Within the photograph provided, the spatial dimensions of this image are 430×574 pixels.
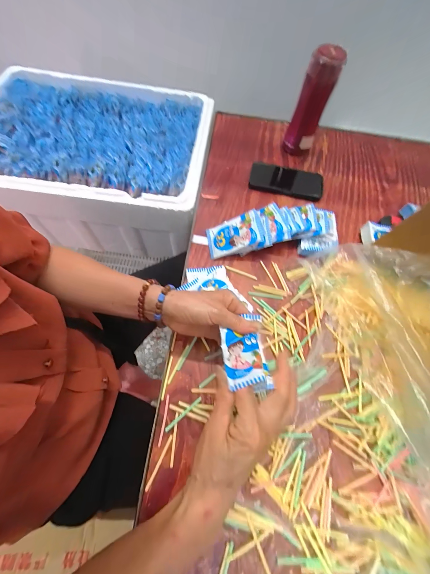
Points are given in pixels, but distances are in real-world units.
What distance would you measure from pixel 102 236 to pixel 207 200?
0.977 feet

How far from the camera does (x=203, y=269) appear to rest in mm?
413

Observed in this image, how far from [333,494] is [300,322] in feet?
0.75

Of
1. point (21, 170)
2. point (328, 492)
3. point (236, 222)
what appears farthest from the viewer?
point (21, 170)

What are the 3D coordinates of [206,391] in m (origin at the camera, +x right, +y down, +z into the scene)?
(-0.013, 0.153, 0.336)

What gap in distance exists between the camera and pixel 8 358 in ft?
0.73

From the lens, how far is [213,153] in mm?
561

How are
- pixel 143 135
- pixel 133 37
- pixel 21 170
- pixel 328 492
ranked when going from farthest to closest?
pixel 143 135 > pixel 21 170 > pixel 328 492 > pixel 133 37

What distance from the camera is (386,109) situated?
2.389 feet

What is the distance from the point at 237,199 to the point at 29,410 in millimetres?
484

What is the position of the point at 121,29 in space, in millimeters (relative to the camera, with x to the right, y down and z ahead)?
(-110, -303, 269)

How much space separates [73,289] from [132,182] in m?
0.35

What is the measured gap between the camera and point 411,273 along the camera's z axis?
327 mm

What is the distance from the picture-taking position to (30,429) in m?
0.24

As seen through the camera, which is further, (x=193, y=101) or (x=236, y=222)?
(x=193, y=101)

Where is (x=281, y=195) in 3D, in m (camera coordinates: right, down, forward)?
(0.153, -0.208, 0.522)

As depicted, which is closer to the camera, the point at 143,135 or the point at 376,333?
the point at 376,333

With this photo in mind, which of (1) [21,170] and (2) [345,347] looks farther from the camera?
(1) [21,170]

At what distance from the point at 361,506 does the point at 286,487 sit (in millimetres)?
99

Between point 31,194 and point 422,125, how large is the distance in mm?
1196

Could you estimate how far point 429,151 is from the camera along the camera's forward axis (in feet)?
1.96

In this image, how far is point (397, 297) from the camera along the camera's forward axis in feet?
1.16

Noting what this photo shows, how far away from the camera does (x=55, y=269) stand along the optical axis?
0.30m
